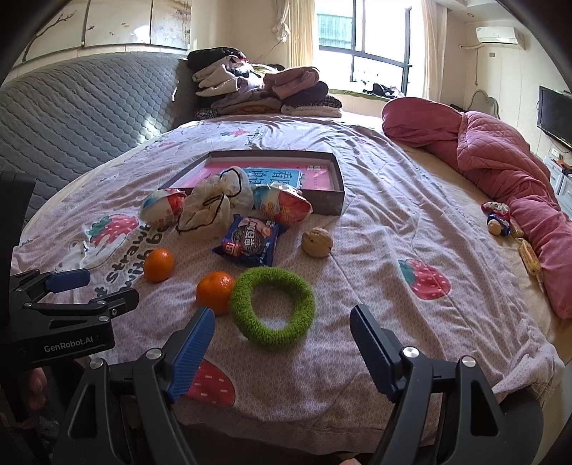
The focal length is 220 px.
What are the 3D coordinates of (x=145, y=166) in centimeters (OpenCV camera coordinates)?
(-40.7, -24.7, 51.7)

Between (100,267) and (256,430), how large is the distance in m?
0.269

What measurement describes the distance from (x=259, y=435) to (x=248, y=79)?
67.36 inches

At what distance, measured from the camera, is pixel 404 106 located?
70.3cm

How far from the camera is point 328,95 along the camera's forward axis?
117.9 cm

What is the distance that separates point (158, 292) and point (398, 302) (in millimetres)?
242

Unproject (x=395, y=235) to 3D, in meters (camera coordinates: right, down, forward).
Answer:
(0.154, -0.021, 0.275)

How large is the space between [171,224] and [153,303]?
0.133 meters

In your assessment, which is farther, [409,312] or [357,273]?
[357,273]

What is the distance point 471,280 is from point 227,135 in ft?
2.638

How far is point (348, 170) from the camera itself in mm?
464

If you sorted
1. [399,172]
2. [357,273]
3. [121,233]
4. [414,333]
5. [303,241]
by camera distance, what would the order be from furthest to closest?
[399,172] → [121,233] → [303,241] → [357,273] → [414,333]

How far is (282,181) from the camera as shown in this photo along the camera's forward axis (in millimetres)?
397

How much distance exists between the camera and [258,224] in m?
0.247

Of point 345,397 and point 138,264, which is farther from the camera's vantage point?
point 138,264

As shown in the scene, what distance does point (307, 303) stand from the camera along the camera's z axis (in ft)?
0.595

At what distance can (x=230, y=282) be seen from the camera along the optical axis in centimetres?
18.5

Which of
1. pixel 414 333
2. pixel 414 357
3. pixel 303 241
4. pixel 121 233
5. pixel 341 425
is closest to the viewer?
pixel 414 357

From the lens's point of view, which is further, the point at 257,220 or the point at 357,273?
the point at 257,220

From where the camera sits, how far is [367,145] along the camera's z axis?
641mm

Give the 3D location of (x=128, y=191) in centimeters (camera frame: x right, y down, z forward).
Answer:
(-34.8, -13.2, 38.9)

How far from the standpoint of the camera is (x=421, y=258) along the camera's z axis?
0.239m

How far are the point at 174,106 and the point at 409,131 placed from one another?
1311 mm
